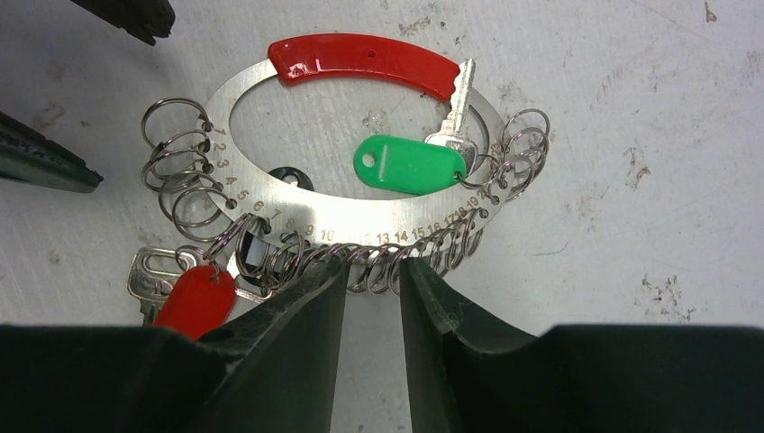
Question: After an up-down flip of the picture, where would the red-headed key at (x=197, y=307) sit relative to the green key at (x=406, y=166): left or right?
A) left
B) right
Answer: A

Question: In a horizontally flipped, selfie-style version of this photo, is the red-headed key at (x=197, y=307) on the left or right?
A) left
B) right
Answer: B

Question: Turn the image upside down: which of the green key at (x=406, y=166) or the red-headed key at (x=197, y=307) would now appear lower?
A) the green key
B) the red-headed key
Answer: A

